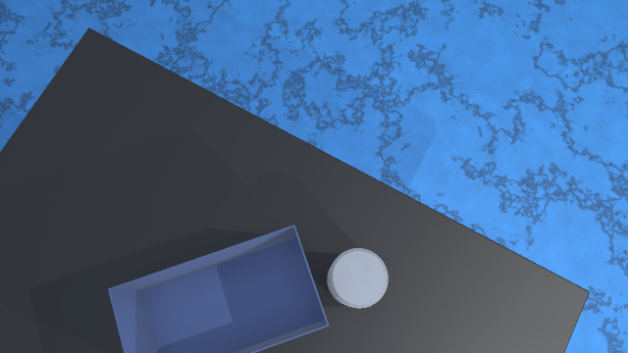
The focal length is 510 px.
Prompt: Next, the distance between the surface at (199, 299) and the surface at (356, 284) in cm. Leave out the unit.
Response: 24.3

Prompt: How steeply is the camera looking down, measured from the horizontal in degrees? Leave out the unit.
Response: 77

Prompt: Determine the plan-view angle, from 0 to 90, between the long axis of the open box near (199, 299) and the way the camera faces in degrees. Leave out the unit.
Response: 70

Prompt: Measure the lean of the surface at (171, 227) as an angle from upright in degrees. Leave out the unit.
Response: 90

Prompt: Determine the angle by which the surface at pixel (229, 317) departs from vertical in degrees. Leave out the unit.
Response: 90

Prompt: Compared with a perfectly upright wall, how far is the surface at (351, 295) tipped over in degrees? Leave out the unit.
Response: 90

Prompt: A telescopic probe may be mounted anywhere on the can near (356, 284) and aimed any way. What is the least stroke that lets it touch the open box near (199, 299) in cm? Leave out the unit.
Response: 1.8

